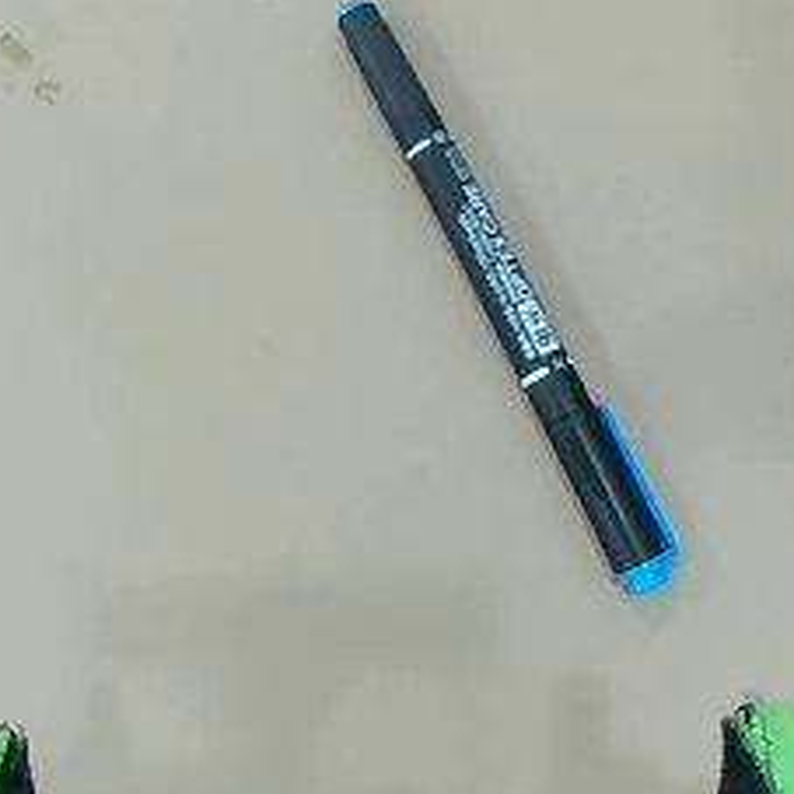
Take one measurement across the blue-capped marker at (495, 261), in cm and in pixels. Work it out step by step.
Actual span ≈ 13.1 cm
Endpoints: (364, 1), (659, 584)
Span in pixels = √((659 - 364)² + (584 - 1)²) = 653 px
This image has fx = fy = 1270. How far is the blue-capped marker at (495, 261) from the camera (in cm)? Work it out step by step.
Depth = focal length · actual span / span in pixels = 1270 · 13.1 / 653 = 25.5 cm
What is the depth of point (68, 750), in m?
0.254
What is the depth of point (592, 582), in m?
0.242
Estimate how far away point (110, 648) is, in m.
0.254
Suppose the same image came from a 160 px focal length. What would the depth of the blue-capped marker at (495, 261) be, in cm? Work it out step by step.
Depth = focal length · actual span / span in pixels = 160 · 13.1 / 653 = 3.2 cm
